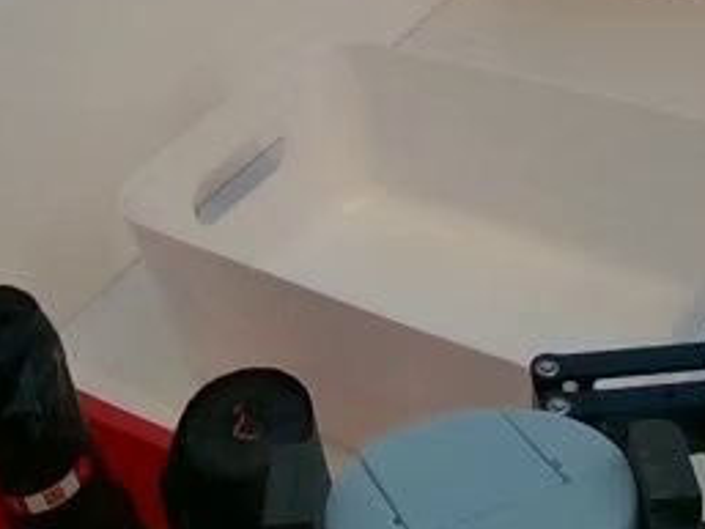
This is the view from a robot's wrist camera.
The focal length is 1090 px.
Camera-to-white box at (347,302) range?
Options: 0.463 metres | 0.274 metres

0.463 metres

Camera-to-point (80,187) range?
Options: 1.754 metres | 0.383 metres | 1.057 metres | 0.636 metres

0.636 metres

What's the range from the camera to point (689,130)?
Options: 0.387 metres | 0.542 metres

0.542 metres

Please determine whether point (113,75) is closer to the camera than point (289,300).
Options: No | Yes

No

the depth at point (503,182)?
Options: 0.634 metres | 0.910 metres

0.634 metres

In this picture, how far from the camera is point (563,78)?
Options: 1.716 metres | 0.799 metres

0.799 metres

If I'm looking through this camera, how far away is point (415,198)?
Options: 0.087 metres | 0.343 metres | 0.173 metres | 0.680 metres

0.680 metres

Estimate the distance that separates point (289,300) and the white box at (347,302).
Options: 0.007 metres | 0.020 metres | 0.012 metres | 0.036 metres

0.036 metres

